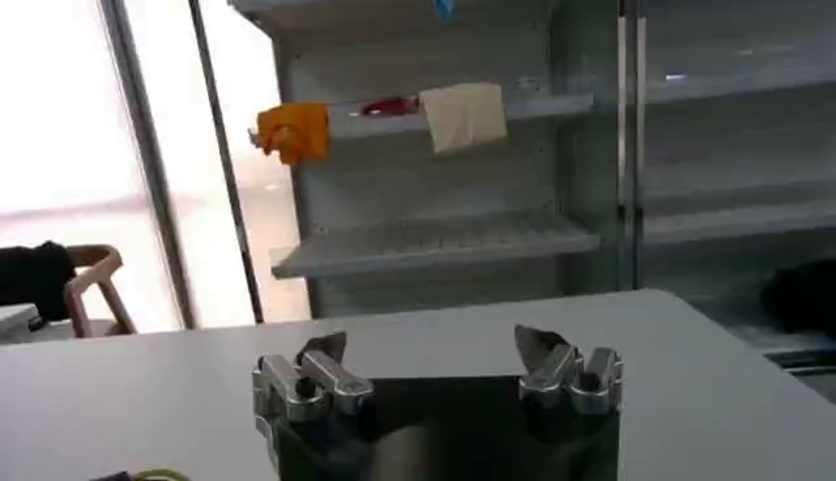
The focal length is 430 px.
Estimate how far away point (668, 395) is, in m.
0.396
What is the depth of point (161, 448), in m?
0.401
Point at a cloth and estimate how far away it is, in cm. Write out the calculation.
Location: (463, 107)
Edges: (428, 123), (503, 108)
Size in pixels = sqrt((503 - 428)^2 + (123 - 108)^2) = 76 px
True size: about 19.0 cm
Depth = focal length * true size / size in pixels = 430 * 19.0 / 76 = 107.5 cm
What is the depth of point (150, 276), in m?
1.947
